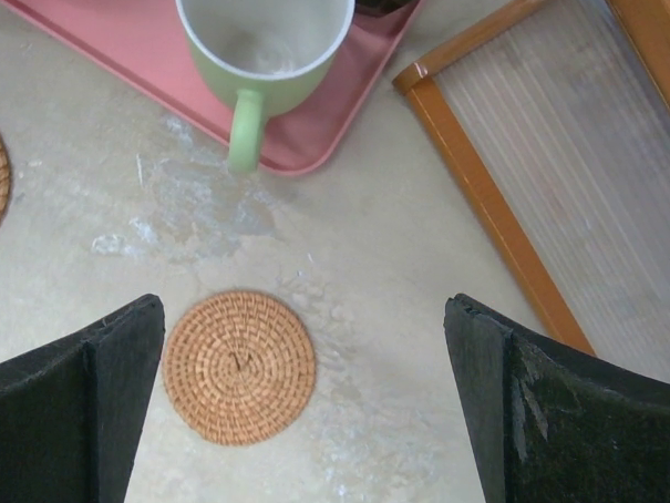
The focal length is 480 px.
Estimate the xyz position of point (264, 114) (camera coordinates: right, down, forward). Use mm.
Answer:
(-35, -66, 231)

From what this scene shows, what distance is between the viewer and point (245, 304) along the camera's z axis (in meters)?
0.308

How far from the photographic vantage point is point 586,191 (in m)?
0.361

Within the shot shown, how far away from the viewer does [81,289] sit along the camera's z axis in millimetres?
293

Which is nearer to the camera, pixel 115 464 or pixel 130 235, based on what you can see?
pixel 115 464

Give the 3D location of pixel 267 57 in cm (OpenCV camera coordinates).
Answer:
(-4.4, -12.6, 30.9)

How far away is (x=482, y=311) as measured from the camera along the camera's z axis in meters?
0.126

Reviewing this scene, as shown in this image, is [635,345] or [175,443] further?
[635,345]

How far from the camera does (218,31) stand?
283 mm

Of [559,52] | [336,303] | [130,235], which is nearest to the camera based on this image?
[130,235]

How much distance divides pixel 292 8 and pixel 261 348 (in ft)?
0.679

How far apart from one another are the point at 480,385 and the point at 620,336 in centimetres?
30.2

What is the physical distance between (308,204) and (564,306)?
18.8 cm

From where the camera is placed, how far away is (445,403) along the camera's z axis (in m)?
0.339

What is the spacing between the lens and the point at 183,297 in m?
0.305

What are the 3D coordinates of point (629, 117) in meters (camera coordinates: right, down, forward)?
(0.219, -0.099, 0.368)

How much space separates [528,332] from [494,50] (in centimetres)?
29.4

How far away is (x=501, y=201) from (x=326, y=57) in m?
0.167

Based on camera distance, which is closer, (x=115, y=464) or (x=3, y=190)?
(x=115, y=464)

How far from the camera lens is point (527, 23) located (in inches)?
13.91

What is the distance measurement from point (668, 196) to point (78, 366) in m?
0.417

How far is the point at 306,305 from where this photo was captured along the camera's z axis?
32.1 cm

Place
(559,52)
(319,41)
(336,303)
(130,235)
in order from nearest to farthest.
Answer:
1. (319,41)
2. (130,235)
3. (336,303)
4. (559,52)
